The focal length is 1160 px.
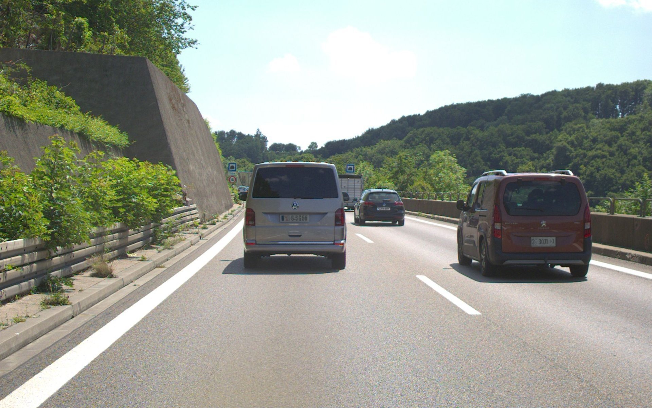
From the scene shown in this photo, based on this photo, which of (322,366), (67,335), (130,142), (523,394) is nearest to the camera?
(523,394)

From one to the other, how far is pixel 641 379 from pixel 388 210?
35682mm

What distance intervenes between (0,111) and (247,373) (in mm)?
13495

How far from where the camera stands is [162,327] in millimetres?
12511

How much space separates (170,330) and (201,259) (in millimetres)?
11661

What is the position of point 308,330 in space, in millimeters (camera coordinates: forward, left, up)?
(12329, 161, -1380)

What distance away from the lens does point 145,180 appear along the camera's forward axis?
22.3 m

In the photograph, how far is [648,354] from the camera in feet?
35.7

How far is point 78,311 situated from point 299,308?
2.83 m

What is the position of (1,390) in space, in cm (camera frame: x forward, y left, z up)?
(871, 241, -141)

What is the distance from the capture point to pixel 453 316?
13840mm

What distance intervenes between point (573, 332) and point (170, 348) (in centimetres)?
441

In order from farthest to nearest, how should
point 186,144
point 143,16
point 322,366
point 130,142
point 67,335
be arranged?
point 143,16 → point 186,144 → point 130,142 → point 67,335 → point 322,366

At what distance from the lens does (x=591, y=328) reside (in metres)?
13.0

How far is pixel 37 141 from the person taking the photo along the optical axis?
23948mm

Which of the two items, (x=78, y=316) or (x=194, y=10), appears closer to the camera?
(x=78, y=316)

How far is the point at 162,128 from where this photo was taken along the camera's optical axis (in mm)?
39563

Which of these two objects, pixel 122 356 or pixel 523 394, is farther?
pixel 122 356

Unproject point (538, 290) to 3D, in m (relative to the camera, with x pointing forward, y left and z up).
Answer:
(18.14, -3.35, -1.40)

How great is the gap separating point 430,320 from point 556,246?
5.96 meters

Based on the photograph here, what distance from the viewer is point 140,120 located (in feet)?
129

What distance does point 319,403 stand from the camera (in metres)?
8.23

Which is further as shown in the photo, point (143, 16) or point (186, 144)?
point (143, 16)
